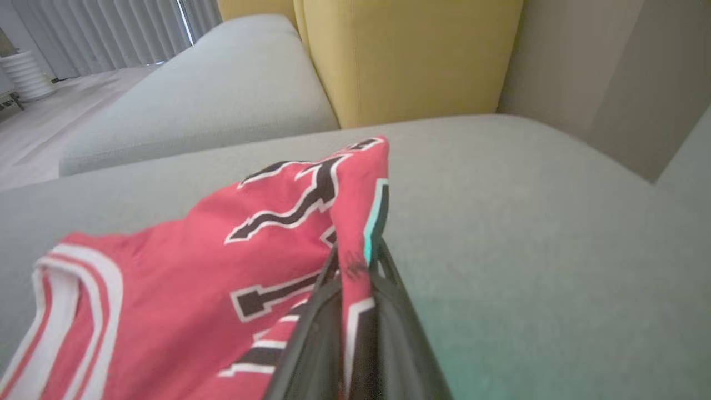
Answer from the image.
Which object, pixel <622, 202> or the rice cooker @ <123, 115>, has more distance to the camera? no rice cooker visible
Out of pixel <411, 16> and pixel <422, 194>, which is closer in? pixel <422, 194>
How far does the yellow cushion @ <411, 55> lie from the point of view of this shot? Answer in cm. 42.7 cm
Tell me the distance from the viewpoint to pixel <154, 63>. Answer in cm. 295.8 cm
